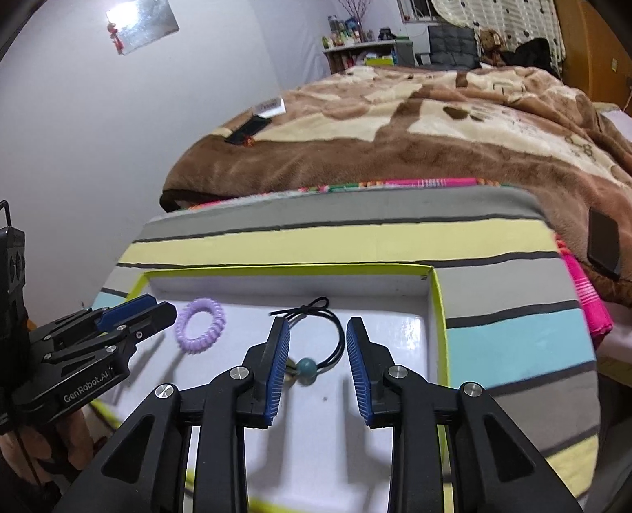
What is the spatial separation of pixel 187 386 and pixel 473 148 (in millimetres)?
576

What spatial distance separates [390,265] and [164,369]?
0.666 feet

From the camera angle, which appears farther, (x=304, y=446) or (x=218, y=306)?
(x=218, y=306)

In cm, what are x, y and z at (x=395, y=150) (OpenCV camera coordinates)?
(15.4, -20.6, 44.0)

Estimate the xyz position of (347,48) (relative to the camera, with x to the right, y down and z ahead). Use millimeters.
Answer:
(286, -1920, 1705)

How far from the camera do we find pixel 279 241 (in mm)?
246

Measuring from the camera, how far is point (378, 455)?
0.339 ft

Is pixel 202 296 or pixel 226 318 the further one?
pixel 202 296

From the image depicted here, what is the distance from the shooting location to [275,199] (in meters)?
0.297

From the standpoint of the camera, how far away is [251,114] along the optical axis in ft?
2.564

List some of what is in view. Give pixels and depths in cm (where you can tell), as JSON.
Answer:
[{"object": "black cord bracelet", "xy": [338, 334]}, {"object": "striped desk", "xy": [500, 282], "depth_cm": 15.1}, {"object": "teal bead", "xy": [307, 367], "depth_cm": 14.2}]

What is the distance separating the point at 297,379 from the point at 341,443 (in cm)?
5.1

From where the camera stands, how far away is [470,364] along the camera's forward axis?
123 millimetres

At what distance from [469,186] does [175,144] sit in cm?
153.0

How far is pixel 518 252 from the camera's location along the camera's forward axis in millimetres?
160

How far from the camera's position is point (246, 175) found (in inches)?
21.25

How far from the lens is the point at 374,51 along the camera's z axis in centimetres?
164.7

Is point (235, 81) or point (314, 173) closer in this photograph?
point (314, 173)
